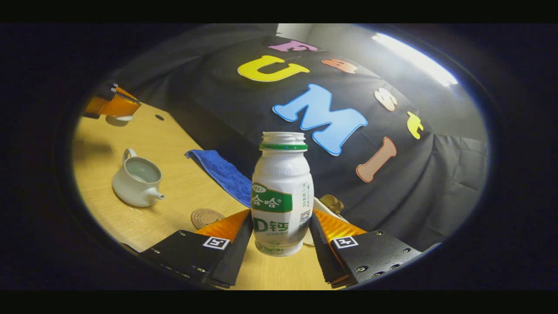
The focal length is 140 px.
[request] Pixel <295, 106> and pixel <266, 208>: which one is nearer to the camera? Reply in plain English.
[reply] That's pixel <266, 208>.
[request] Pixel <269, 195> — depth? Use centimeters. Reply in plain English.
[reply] The depth is 10.9 cm.
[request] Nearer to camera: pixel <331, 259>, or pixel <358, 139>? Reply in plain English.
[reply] Pixel <331, 259> is in front.
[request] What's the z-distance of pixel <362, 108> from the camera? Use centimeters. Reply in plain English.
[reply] 51.7 cm or so.
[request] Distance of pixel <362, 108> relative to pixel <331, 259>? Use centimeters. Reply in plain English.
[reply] Best guess: 69.7 cm.
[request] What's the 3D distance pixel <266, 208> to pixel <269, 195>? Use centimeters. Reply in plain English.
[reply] About 1.4 cm apart.
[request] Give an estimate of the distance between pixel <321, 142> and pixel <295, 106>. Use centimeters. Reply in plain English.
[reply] approx 20.1 cm
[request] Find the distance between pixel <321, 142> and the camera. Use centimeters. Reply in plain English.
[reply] 53.9 cm.
